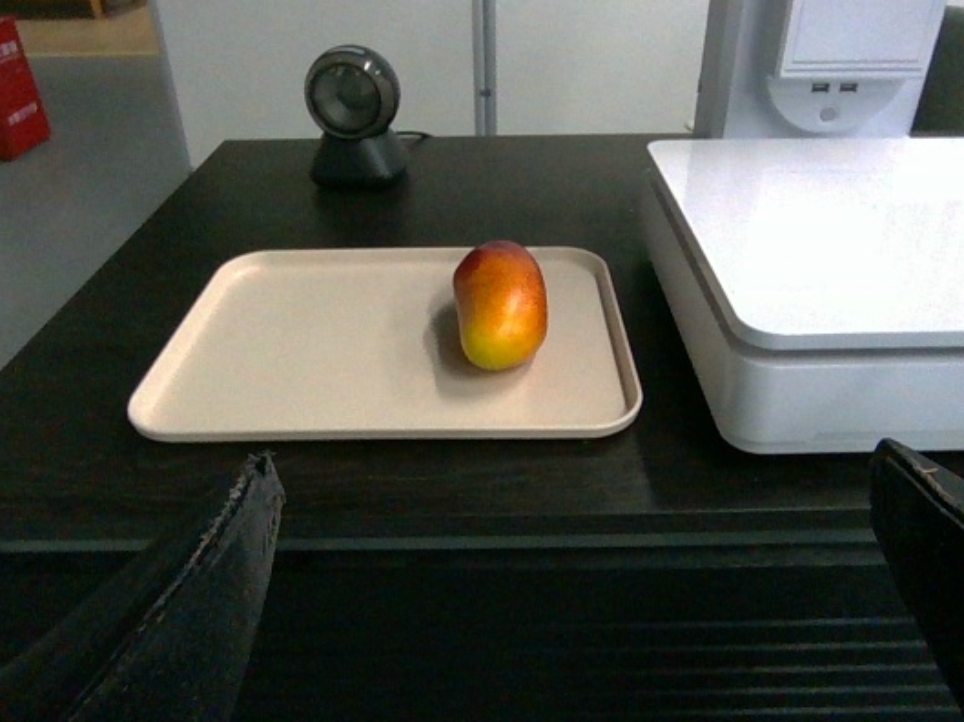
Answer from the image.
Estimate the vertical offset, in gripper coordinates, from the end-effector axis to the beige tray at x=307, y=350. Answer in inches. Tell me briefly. It's 8.2 in down in the gripper's frame.
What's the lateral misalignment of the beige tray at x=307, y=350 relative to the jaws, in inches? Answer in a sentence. Centering the tool tip on the beige tray at x=307, y=350 calls for a sideways translation of 5.4 in to the left.
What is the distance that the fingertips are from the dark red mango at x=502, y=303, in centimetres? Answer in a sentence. The dark red mango at x=502, y=303 lies roughly 34.7 cm from the fingertips.
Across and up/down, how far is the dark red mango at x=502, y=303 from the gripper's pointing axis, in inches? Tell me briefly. Shift 0.3 in to the left and 6.3 in down.
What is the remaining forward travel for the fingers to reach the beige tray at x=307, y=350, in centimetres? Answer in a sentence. For the fingertips to be even with the beige tray at x=307, y=350, the arm must advance 33.0 cm.
